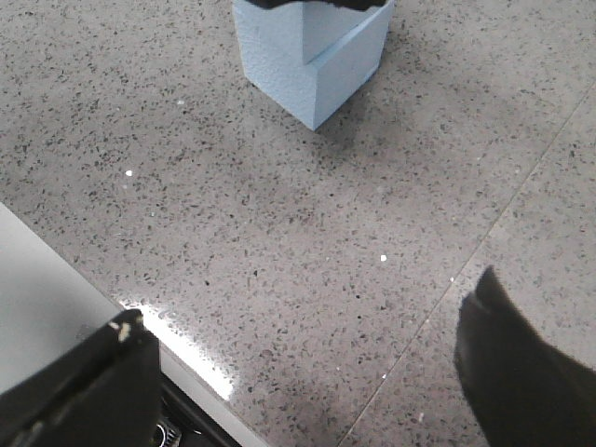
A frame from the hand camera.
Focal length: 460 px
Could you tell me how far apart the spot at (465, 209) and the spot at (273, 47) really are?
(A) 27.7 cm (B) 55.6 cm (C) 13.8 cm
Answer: C
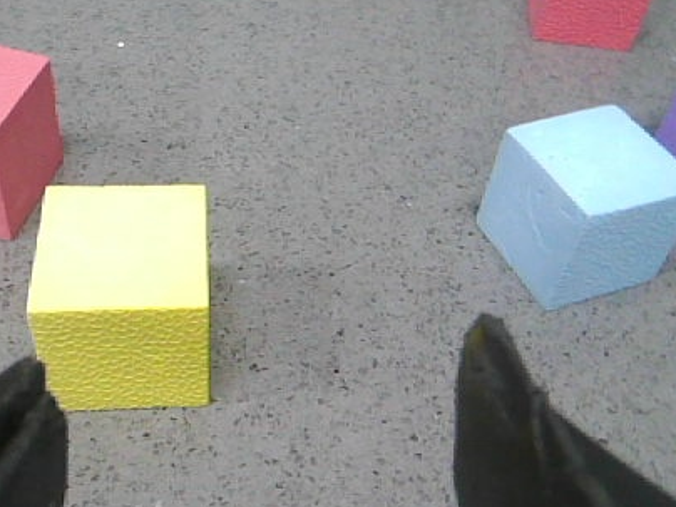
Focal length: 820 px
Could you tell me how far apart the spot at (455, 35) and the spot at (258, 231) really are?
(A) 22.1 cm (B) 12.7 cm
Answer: A
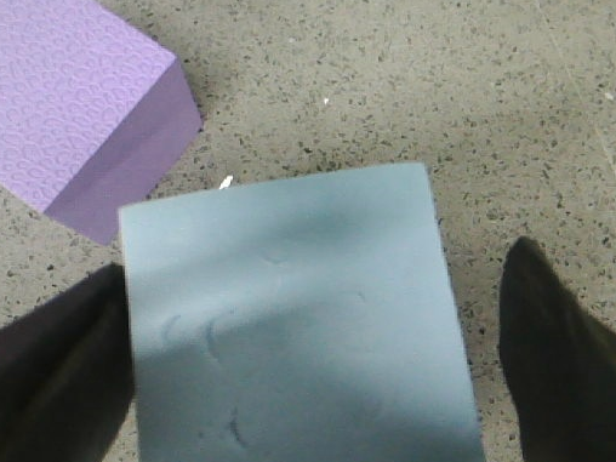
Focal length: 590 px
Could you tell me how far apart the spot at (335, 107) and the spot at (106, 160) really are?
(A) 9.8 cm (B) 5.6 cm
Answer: A
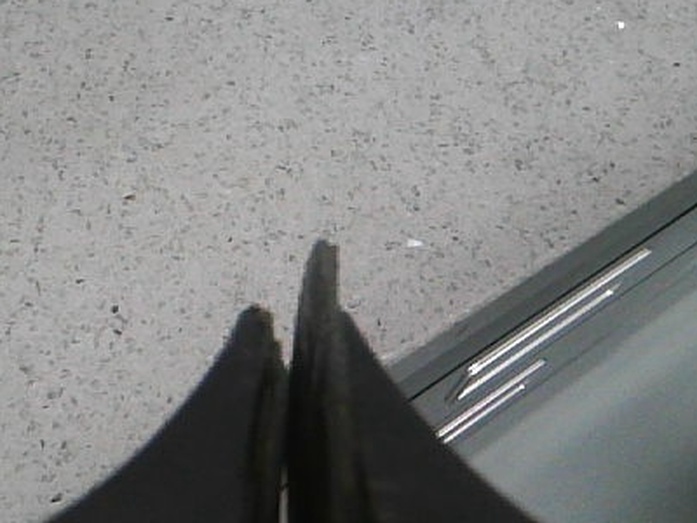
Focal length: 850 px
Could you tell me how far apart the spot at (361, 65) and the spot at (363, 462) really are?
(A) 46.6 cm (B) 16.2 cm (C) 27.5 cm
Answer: C
